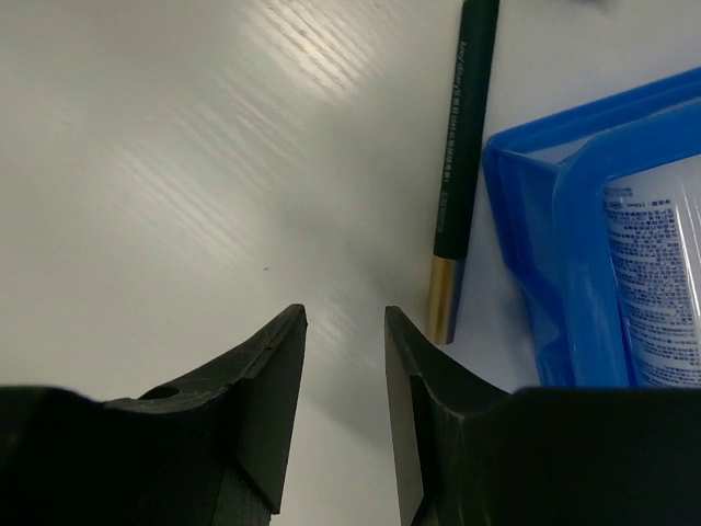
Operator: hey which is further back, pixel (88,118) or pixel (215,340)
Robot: It's pixel (215,340).
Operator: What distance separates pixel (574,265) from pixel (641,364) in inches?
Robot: Roughly 3.9 in in a straight line.
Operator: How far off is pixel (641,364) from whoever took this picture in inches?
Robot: That's 6.5 in.
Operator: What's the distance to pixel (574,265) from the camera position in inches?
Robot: Somewhere near 3.9 in.
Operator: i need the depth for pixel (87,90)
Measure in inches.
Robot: 6.4 in, roughly.
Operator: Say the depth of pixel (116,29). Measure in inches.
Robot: 6.1 in, roughly.
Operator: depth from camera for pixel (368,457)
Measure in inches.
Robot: 8.6 in or so.
